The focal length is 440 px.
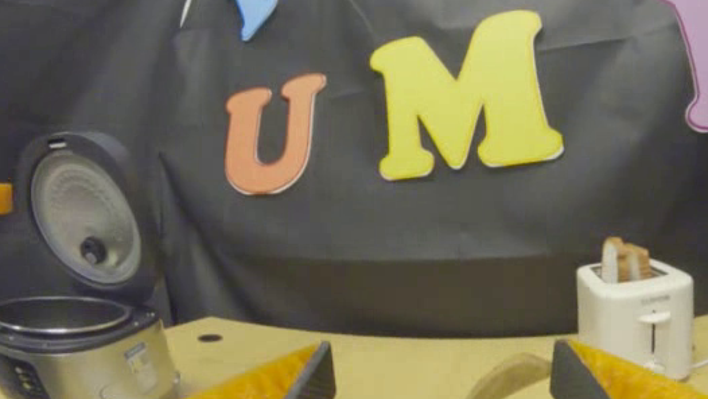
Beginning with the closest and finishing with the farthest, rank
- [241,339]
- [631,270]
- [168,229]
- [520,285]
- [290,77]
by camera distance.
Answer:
[631,270] < [520,285] < [241,339] < [290,77] < [168,229]

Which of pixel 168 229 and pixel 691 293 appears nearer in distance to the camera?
pixel 691 293

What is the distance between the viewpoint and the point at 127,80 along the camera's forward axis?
126.3cm

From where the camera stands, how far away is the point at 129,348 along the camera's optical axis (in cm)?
40.3

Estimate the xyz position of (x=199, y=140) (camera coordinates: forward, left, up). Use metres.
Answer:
(1.234, 0.456, 0.189)

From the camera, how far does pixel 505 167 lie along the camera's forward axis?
0.705 metres

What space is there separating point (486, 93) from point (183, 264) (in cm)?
99.8

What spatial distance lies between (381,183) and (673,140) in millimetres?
536

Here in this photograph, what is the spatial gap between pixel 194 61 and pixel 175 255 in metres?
0.696

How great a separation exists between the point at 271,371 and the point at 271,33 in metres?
1.174

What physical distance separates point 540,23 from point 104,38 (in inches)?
51.40

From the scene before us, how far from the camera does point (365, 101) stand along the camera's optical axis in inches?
35.53

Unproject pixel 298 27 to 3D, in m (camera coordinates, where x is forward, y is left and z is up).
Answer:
(1.066, 0.159, 0.499)

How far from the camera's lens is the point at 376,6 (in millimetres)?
914

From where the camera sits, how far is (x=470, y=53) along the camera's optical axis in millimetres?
750

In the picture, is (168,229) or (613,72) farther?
(168,229)

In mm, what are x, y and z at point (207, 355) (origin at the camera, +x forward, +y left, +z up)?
(789, 299, -341)

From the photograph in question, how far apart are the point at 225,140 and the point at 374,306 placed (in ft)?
2.148

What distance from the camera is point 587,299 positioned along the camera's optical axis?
20.11 inches

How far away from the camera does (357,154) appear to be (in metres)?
0.900

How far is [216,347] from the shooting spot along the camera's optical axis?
0.844 m

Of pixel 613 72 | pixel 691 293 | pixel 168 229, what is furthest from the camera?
pixel 168 229

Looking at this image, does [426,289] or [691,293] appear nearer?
[691,293]
